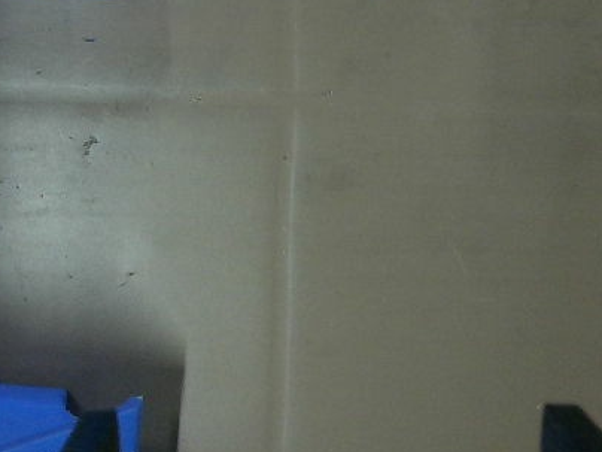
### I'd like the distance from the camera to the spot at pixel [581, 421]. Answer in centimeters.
~13.9 centimeters

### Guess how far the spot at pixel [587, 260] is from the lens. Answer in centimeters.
~43.3 centimeters

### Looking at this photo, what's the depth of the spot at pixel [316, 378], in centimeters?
~44.1 centimeters

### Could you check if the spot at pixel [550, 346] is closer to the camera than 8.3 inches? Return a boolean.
false

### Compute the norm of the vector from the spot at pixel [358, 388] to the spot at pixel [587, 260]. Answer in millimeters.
~163 millimeters

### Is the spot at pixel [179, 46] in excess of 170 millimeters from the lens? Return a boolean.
true

